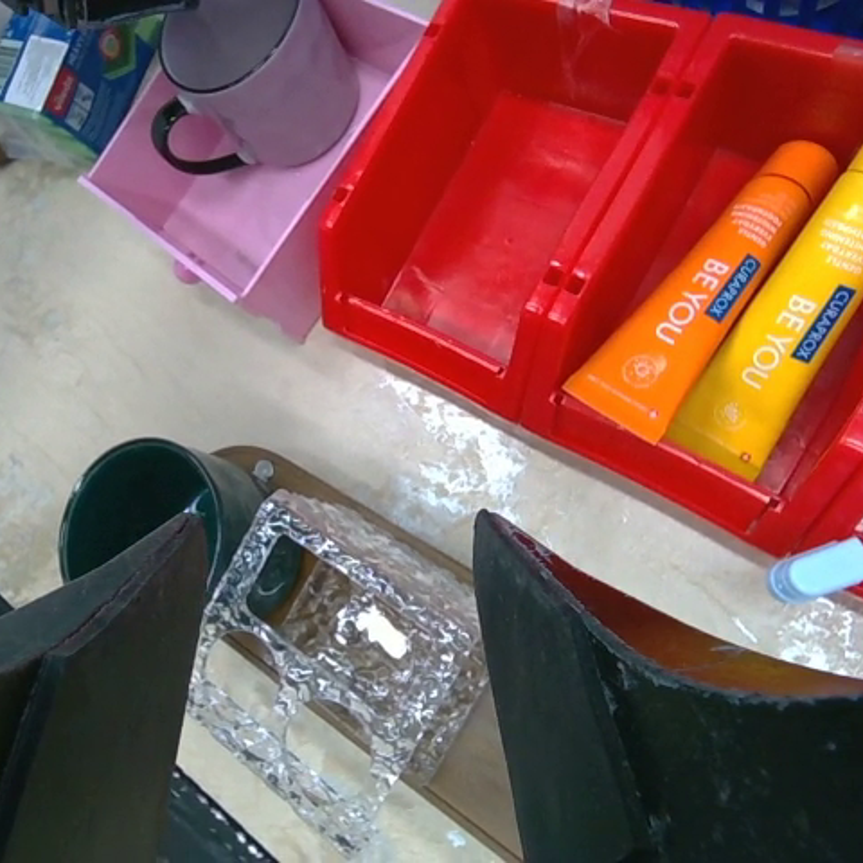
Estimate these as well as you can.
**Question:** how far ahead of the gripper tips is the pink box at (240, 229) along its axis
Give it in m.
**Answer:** Approx. 0.314 metres.

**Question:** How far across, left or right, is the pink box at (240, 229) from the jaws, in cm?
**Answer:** Probably 6.5 centimetres to the left.

